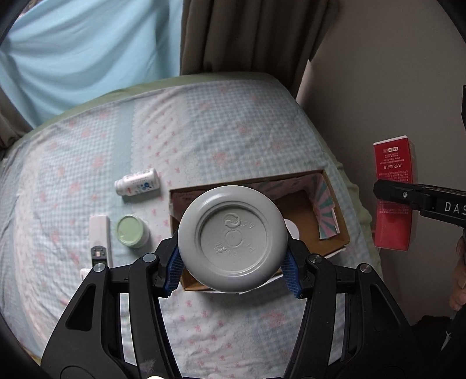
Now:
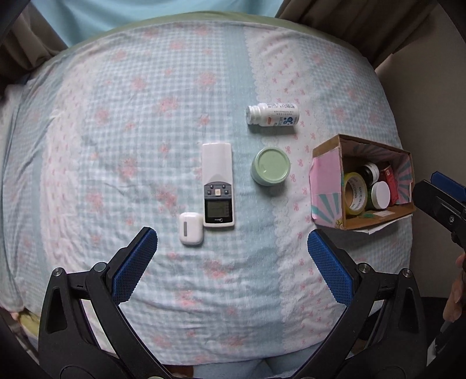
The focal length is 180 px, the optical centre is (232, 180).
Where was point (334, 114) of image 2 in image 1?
[211, 161]
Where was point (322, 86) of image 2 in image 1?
[201, 135]
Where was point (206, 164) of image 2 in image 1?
[92, 233]
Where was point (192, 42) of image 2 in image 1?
[95, 128]
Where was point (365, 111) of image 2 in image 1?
[262, 142]
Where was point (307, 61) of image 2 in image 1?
[189, 114]
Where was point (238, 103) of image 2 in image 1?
[117, 178]
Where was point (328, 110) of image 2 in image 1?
[204, 159]
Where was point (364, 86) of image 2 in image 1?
[265, 113]
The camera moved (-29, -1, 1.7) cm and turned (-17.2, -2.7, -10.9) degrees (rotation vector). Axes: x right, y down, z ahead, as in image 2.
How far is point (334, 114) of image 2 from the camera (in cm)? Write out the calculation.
In image 1: (211, 161)
Lens distortion: too large to triangulate
Estimated depth ≈ 41.5 cm
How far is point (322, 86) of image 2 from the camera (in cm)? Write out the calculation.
In image 1: (201, 135)
Lens distortion: too large to triangulate
Estimated depth ≈ 42.6 cm
